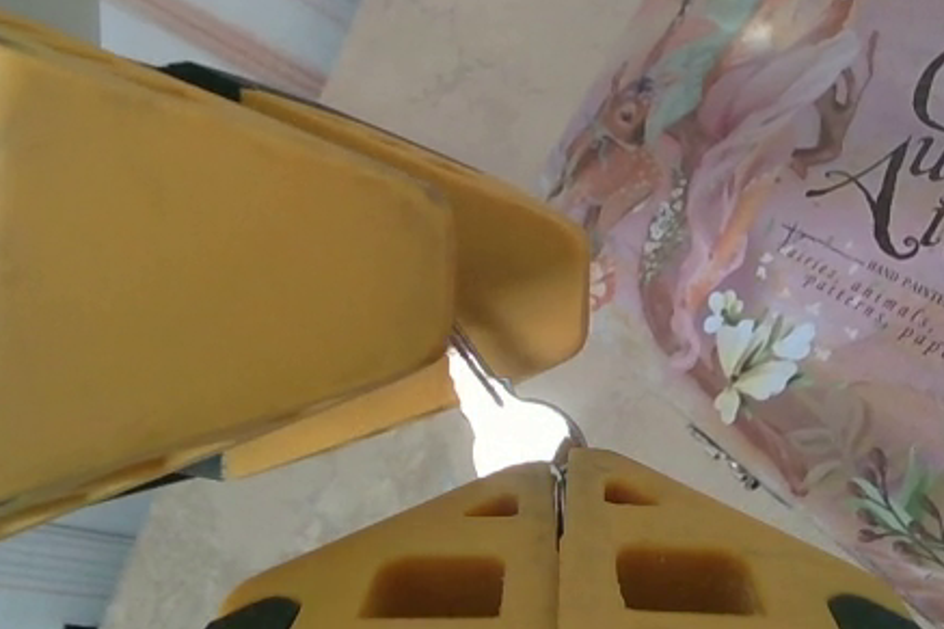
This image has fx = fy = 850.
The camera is 27 centimetres above the table.
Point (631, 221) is 8 centimetres above the table.
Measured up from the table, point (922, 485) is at 8 centimetres.
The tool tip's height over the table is 20 centimetres.
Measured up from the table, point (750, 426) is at 8 centimetres.
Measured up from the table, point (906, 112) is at 8 centimetres.
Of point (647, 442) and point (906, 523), point (647, 442) is lower.
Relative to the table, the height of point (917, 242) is 8 centimetres.
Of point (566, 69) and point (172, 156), point (172, 156) is higher.
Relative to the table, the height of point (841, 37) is 8 centimetres.
